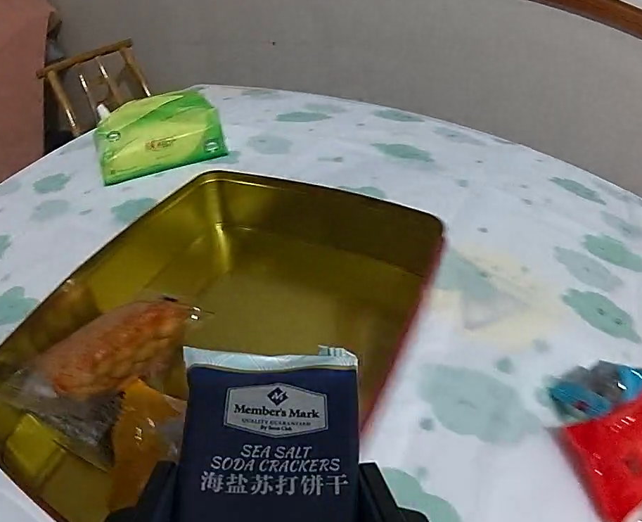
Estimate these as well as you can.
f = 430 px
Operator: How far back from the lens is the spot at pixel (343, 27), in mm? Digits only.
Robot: 1162
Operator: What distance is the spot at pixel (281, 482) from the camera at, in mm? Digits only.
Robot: 97
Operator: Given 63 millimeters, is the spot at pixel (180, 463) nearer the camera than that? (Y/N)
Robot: N
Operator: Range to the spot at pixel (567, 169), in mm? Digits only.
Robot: 459
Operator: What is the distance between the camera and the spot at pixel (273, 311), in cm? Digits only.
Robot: 25.9
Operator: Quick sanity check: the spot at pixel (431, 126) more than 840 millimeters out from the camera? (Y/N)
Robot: N
